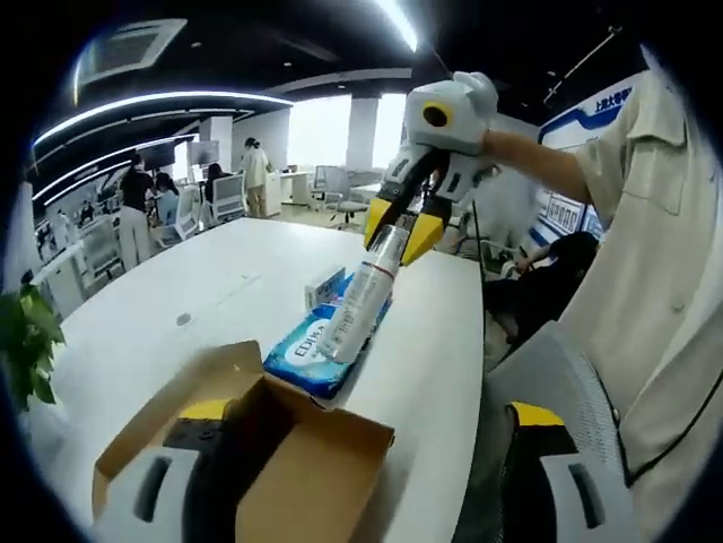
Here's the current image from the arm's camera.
Operator: Depth ordering question: the white bottle at (359,303) in front of the wipes pack at (311,360) relative to the camera? True or false?
Robot: true
Operator: Depth ordering question: the surface at (374,347) in front of the surface at (264,113) relative to the camera? True or false?
Robot: true
Operator: Depth ordering question: the surface at (282,187) in front of the surface at (348,316) relative to the camera? True or false?
Robot: false
Operator: Depth ordering question: the surface at (409,481) in front of the surface at (287,220) relative to the camera? True or false?
Robot: true
Operator: Tell me the distance between the white bottle at (359,303) and the wipes pack at (311,360). Answer in centimetres.
Robot: 17.9 centimeters
Operator: Estimate the distance from the camera to the surface at (234,169). Answer in centimetres.
Robot: 456.5 centimeters
Operator: Give an estimate of the distance between the surface at (264,113) and the surface at (374,347). Answer in centimetres.
Robot: 603.1 centimeters
